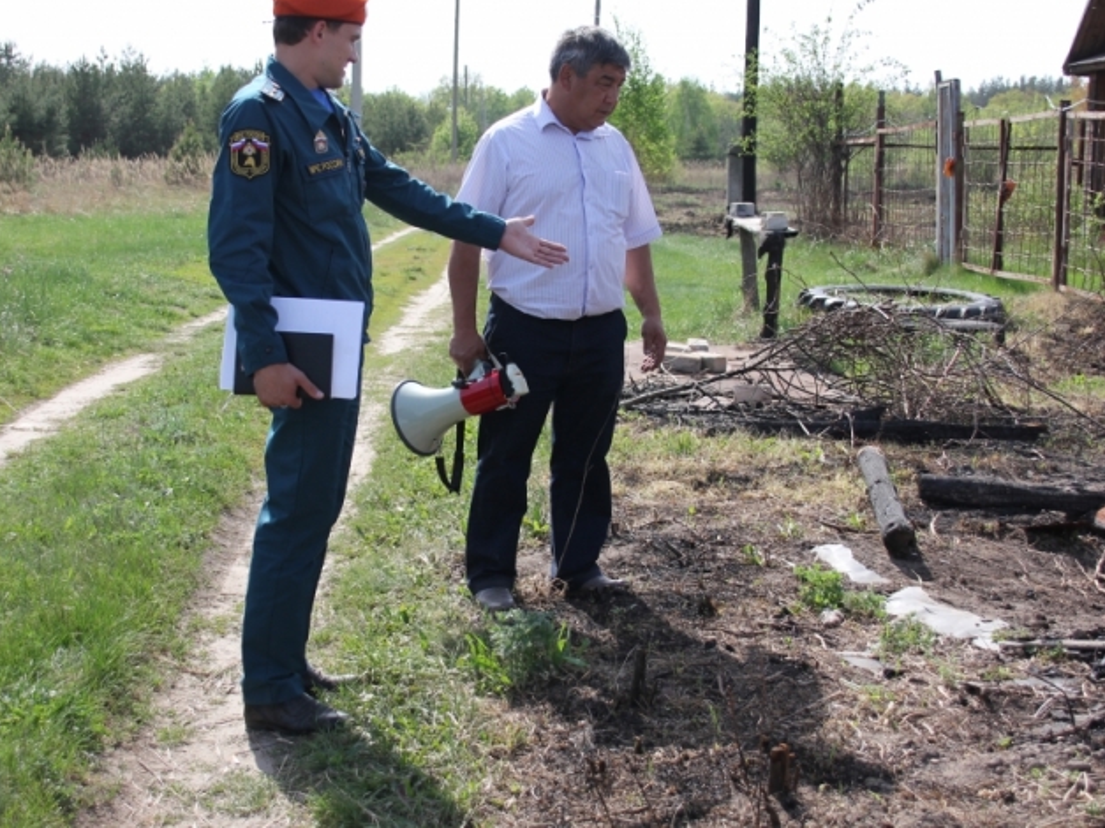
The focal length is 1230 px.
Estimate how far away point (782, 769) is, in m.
3.027
